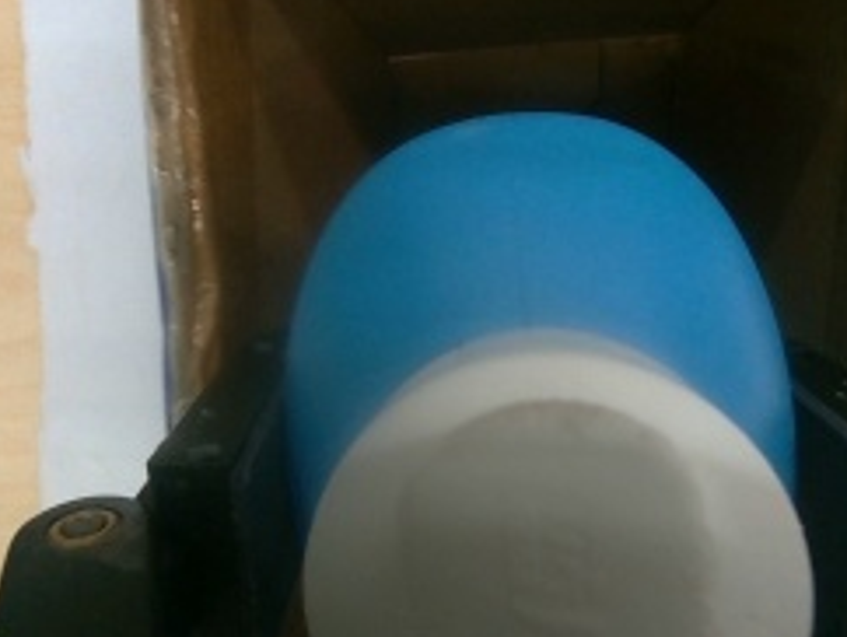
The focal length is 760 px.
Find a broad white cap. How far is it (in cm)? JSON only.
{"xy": [561, 565], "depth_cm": 5.9}
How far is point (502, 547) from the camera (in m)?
0.059
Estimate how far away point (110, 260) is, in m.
0.288
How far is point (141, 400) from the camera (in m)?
0.295
